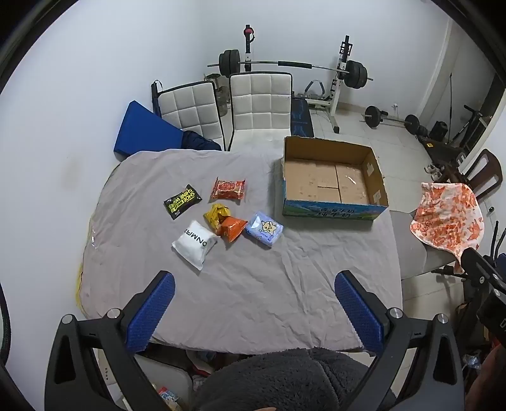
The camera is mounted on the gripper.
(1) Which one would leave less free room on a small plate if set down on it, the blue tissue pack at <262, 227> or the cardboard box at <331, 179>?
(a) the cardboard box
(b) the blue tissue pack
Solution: (a)
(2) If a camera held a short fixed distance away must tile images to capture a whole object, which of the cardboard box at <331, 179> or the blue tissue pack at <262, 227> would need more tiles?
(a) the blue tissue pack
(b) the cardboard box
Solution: (b)
